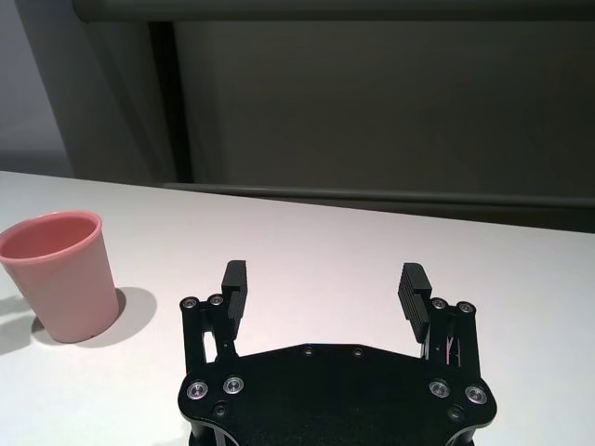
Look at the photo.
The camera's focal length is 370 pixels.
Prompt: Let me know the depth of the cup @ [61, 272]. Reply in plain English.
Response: Its depth is about 24.3 cm.

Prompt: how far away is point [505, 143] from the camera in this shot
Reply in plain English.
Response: The depth is 88.1 cm.

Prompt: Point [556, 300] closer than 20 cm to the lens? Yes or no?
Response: No.

